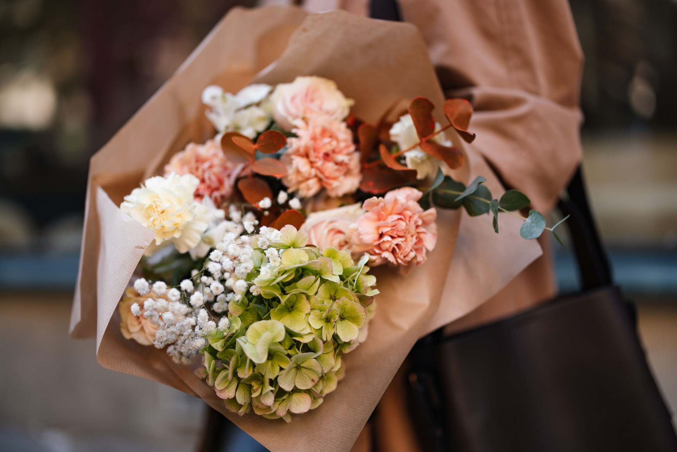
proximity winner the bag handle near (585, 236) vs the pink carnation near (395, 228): The pink carnation
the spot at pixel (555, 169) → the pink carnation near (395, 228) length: 0.24m
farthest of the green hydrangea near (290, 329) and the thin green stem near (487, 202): The thin green stem
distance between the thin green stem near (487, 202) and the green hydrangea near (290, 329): 0.19m
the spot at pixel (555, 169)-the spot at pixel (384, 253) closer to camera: The spot at pixel (384, 253)
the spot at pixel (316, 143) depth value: 0.50m
